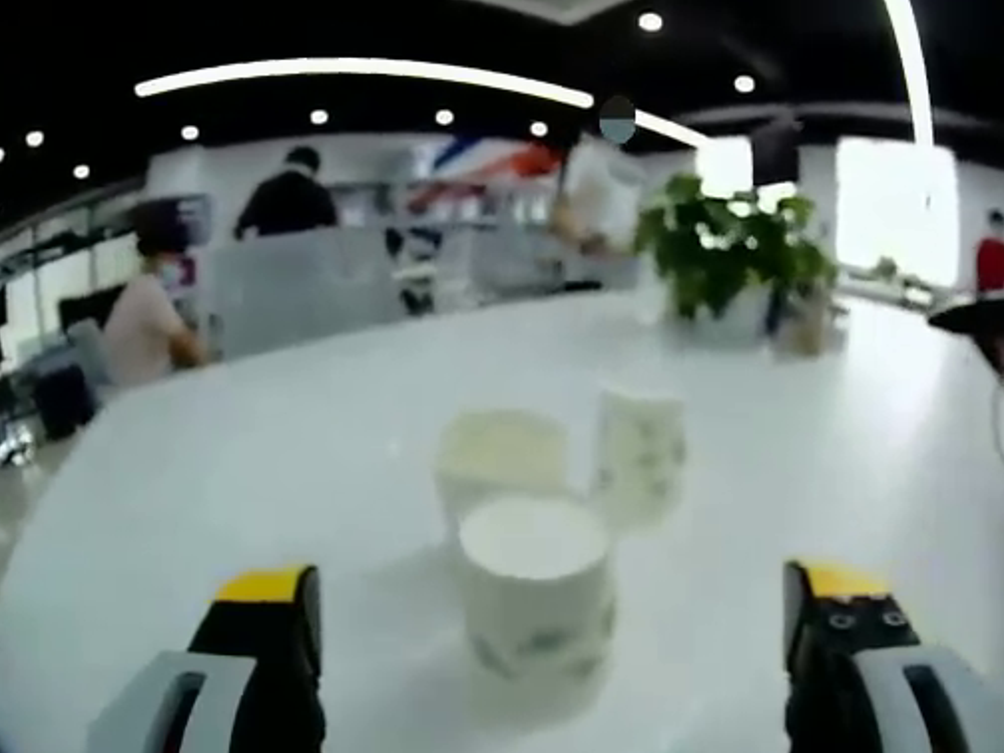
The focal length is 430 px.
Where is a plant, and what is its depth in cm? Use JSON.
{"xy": [726, 248], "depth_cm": 61.6}
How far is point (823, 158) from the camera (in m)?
3.799
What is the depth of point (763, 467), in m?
0.319
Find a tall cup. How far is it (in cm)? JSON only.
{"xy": [640, 455], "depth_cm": 25.5}
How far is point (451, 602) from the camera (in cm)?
20.4
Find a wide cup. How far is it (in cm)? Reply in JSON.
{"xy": [502, 463], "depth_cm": 19.8}
